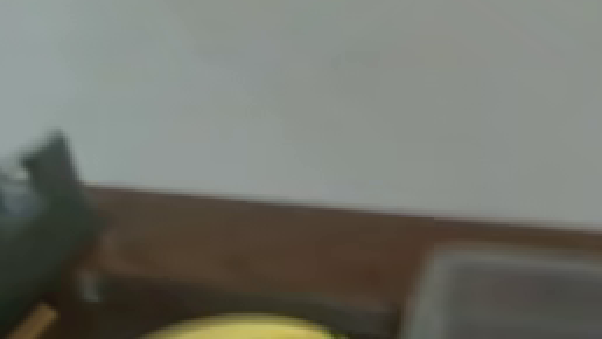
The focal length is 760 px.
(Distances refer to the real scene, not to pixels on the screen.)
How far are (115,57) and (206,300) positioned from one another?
25.5 centimetres

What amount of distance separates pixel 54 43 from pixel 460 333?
0.47m

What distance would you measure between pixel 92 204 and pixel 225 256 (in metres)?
0.17

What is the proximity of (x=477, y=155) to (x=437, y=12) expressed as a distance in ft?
0.39

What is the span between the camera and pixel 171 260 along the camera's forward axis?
60.4cm

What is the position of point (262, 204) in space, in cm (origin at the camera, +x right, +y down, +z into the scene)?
(-3.5, 3.2, 68.7)

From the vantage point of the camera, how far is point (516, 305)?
41.2cm

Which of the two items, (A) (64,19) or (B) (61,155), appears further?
(A) (64,19)

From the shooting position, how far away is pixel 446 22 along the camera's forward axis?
1.912 feet

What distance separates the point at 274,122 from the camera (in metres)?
0.66

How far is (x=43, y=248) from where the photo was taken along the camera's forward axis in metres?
0.58

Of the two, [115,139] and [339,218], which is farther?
[115,139]

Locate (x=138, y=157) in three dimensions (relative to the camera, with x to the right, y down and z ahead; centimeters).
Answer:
(-15.4, -1.1, 71.6)

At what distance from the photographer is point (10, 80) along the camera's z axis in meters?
0.72

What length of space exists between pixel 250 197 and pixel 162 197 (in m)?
0.09

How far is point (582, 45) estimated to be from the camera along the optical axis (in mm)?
561

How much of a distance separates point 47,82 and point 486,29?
1.324 feet

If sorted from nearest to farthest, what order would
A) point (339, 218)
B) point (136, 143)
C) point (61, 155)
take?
1. point (61, 155)
2. point (339, 218)
3. point (136, 143)

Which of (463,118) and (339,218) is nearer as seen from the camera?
(463,118)

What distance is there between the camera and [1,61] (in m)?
0.72

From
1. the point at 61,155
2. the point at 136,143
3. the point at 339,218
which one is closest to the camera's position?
the point at 61,155

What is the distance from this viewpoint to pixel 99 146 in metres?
0.72

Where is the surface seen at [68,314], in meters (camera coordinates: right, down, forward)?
(-0.168, 0.105, 0.539)
